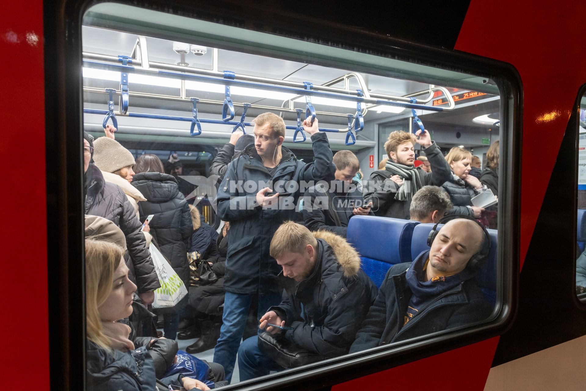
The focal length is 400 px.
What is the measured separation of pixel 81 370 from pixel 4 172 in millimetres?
419

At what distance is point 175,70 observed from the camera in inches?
66.4

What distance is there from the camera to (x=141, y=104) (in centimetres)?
188

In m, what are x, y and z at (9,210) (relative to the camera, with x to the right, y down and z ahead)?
(-0.53, 0.03, 0.73)

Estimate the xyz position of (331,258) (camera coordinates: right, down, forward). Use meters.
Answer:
(0.17, 0.28, 1.77)

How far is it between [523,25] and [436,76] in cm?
34

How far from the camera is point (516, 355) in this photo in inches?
60.1

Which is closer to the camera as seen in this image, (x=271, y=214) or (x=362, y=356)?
(x=362, y=356)

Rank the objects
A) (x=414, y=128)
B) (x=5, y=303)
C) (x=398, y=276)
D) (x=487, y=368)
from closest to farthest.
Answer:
(x=5, y=303)
(x=487, y=368)
(x=398, y=276)
(x=414, y=128)

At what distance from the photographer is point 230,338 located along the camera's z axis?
186 cm

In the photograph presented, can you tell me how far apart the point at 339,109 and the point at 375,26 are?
3.30 feet

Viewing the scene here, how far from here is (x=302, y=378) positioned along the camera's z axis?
3.49 ft

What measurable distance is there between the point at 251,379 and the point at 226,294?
2.65ft

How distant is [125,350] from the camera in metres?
1.07

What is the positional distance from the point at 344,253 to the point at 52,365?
4.11 ft

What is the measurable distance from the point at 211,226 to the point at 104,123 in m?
0.66

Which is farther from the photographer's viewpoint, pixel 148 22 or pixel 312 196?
pixel 312 196

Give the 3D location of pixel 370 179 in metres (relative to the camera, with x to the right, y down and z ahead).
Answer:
(0.37, -0.08, 1.91)

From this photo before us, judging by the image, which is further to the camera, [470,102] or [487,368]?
[470,102]

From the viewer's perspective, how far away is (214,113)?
2166 millimetres

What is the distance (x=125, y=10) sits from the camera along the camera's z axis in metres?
0.96

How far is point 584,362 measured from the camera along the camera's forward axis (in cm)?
178

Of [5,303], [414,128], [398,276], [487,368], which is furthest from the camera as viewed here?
[414,128]
